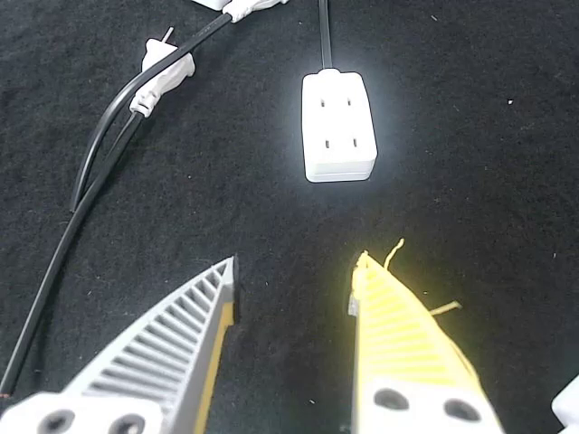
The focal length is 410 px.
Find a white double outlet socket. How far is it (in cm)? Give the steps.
Location: (340, 127)
Endpoints: (303, 127), (372, 122)
Size in the image = √((372 − 303)² + (127 − 122)²) = 69 px
Real size ≈ 3.0 cm
Distance from the camera = focal length × real size ÷ size in the image = 410 × 3.0 ÷ 69 = 17.8 cm
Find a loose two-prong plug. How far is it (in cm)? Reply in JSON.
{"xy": [163, 74], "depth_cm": 19.5}
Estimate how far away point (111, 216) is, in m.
0.183
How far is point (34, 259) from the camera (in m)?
0.175
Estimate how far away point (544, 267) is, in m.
0.179
